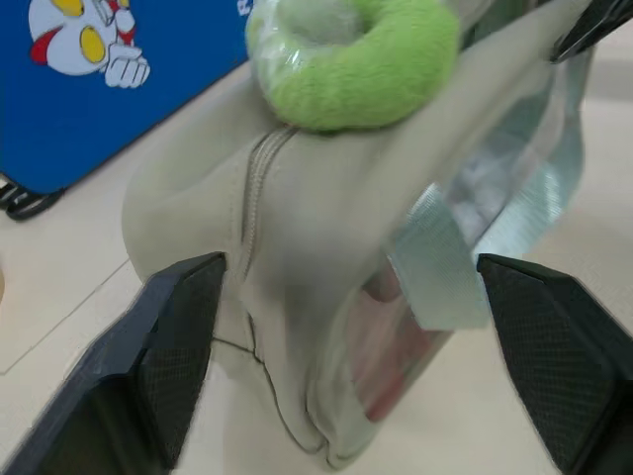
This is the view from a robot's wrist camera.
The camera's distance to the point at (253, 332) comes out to 0.135m.
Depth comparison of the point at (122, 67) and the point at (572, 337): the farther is the point at (122, 67).
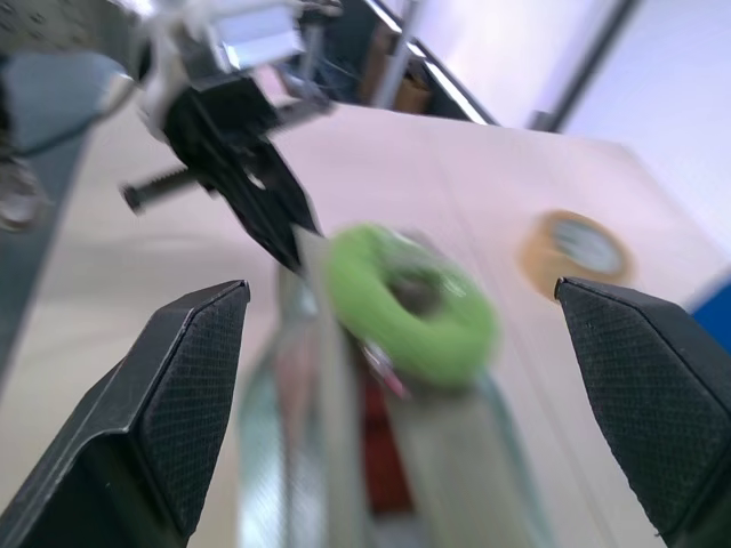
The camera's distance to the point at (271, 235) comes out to 0.211m.
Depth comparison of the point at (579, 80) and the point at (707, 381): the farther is the point at (579, 80).
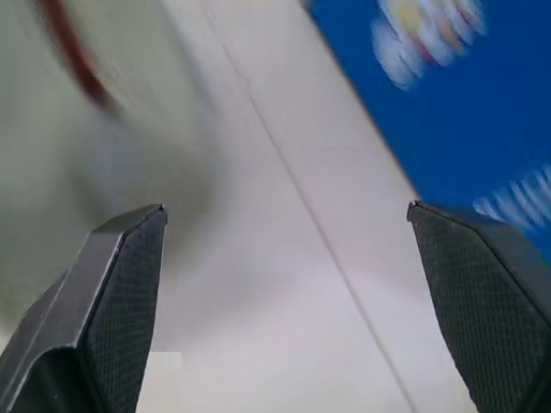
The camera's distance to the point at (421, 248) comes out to 0.101m.
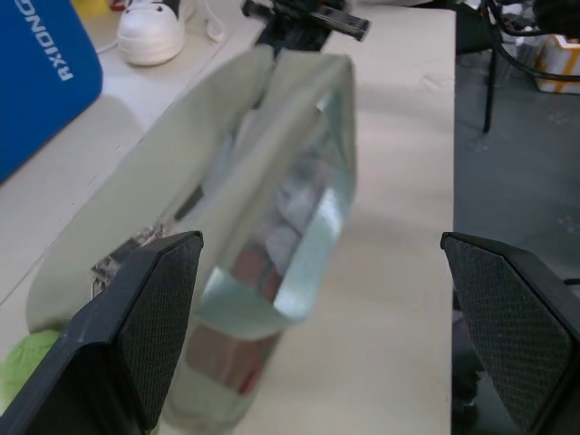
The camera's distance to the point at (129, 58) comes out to 0.548m.
